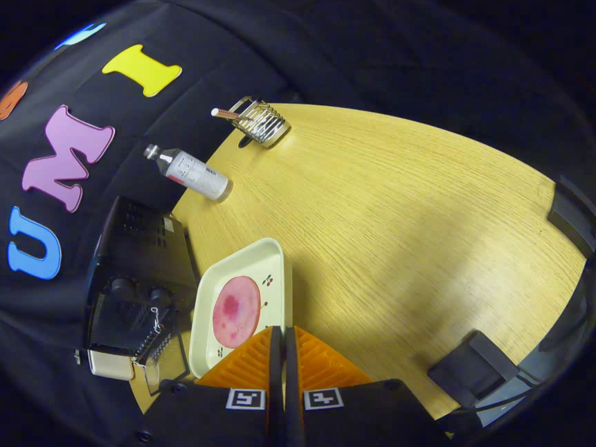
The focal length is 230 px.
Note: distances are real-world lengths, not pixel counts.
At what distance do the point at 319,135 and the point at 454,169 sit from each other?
0.223 m

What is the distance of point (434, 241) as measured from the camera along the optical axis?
0.603 feet

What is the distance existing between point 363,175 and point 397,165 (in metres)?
0.045

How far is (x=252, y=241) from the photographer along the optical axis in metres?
0.332

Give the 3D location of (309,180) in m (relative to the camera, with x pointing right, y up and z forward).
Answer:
(0.016, 0.070, 0.316)

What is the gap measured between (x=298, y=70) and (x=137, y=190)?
76.9cm

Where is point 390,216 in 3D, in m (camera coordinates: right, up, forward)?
(0.096, 0.009, 0.222)

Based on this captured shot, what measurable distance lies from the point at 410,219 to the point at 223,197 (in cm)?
34.9

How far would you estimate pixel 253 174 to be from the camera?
0.413 meters

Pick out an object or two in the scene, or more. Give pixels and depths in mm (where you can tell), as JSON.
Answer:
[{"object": "light wooden table", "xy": [401, 216], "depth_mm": 215}, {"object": "tray", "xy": [241, 264]}]

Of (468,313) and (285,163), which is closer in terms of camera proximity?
(468,313)

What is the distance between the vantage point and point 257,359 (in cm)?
9.4

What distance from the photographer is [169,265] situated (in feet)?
1.044

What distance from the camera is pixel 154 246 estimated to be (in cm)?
32.3

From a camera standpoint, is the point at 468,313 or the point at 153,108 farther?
the point at 153,108

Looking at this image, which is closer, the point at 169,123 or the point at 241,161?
the point at 241,161

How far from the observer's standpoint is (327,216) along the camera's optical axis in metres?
0.270

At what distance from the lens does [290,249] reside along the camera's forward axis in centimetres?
28.2
